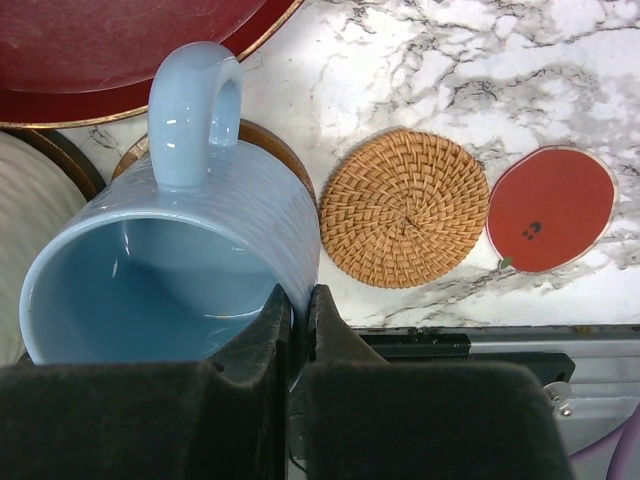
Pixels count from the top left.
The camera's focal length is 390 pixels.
If the camera panned left, would the light blue cup's distance from the centre of the view grow? No.
In an unaltered print of this photo, which half, left or right, should you tell a friend to check for the light blue cup? Left.
